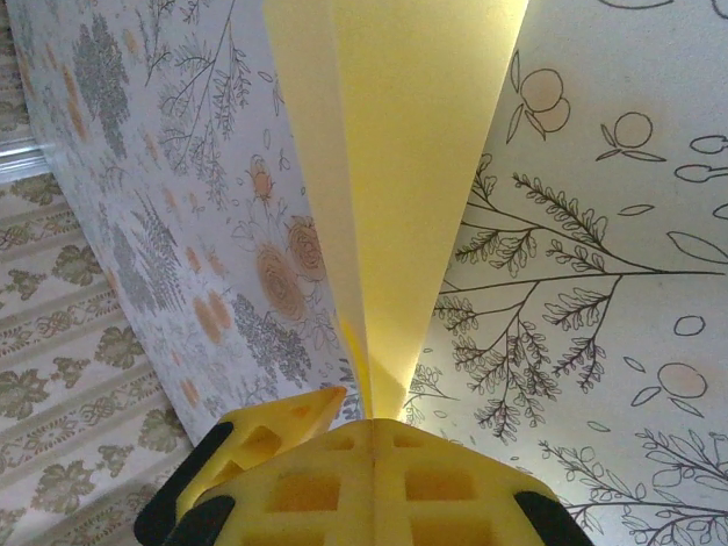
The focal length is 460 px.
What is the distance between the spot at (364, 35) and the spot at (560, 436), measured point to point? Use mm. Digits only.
117
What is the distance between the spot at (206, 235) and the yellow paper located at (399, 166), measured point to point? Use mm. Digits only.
202
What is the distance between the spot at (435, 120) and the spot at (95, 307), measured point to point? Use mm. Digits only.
730
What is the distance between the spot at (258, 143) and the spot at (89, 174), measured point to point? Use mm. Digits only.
364
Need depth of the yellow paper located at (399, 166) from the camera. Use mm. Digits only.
106
